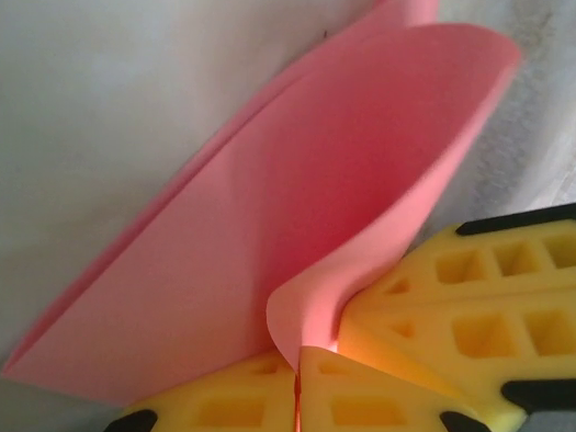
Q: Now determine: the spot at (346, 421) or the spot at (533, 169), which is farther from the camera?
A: spot at (533, 169)
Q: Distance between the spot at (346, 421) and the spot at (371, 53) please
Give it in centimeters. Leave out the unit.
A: 5.7
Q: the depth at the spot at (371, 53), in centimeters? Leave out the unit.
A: 6.2
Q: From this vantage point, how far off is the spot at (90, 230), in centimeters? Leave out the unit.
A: 5.1
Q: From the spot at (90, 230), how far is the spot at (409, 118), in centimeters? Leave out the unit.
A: 4.5
